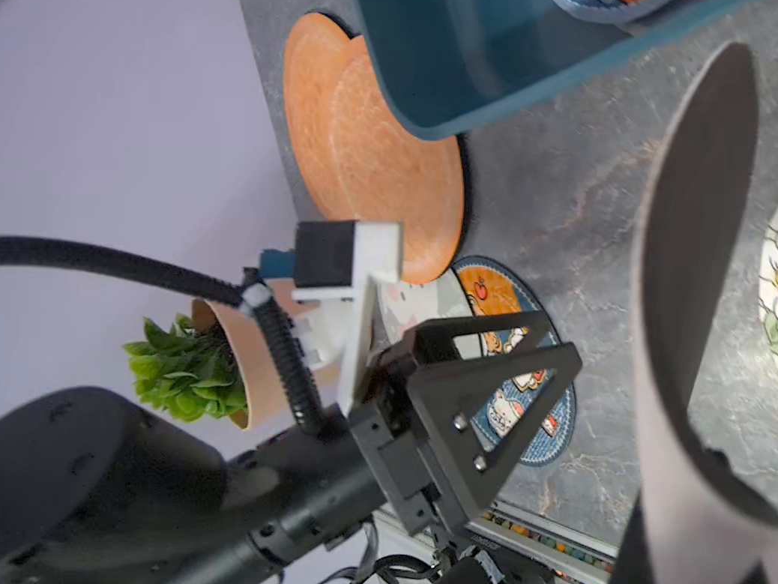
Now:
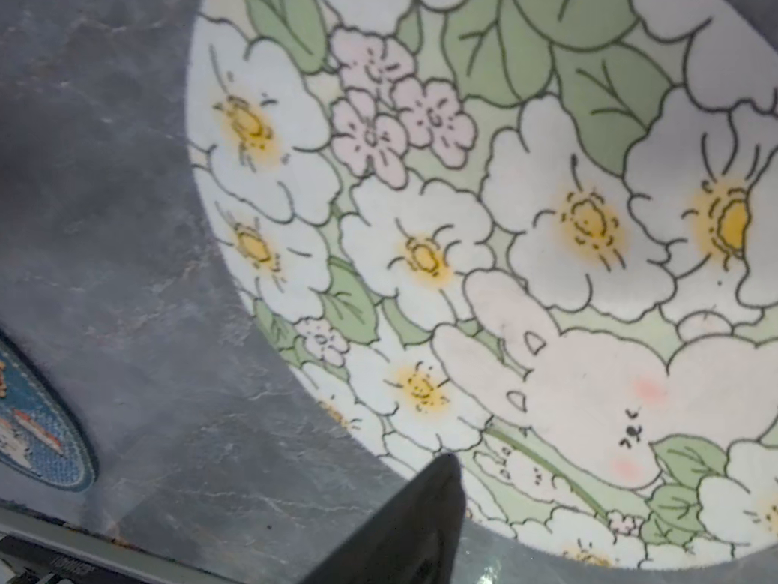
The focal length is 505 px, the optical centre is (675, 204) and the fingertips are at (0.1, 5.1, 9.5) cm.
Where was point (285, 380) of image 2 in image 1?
[761, 367]
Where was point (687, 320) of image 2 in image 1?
out of view
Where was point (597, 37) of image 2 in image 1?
out of view
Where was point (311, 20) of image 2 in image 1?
out of view
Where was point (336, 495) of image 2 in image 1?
[760, 459]
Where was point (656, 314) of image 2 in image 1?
out of view
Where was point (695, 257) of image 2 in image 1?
out of view
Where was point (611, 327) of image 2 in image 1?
out of view
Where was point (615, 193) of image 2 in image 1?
out of view
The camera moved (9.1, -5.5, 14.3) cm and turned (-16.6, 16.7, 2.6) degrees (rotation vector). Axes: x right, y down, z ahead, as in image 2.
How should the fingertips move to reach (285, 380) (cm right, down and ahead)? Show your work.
Same point in image 1: (761, 367)
Lens distortion: small
Without the rotation = (761, 367) rotated by (16.6, -16.7, -2.6) degrees = (615, 213)
Disparity in x = 615 - 285 = 330 px
Pixels from centre = 615 - 675 = -60 px
Depth = (focal length * move right - pixels from centre * move ahead) / disparity = (505 * 9.1 - (-60) * 14.3) / 330 = (4595.5 - (-858)) / 330 = 5453.5 / 330 = 16.5 cm
Right of the camera: about -12.8 cm
Down from the camera: about 5.4 cm
From the fingertips = (right, down, depth) - fingertips = (-12.8, 5.4, 16.5) - (0.1, 5.1, 9.5) = (-12.9, 0.3, 7.0) cm
If I closed now, would that point be between the fingertips? no
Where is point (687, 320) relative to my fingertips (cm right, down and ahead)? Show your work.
Same point in image 1: out of view, so can't triangulate
Depth: about 10.8 cm
Right of the camera: about 0.3 cm
Down from the camera: about 2.3 cm
From the fingertips = (right, down, depth) - fingertips = (0.3, 2.3, 10.8) - (0.1, 5.1, 9.5) = (0.2, -2.8, 1.3) cm
If I closed now, would that point be between the fingertips? no
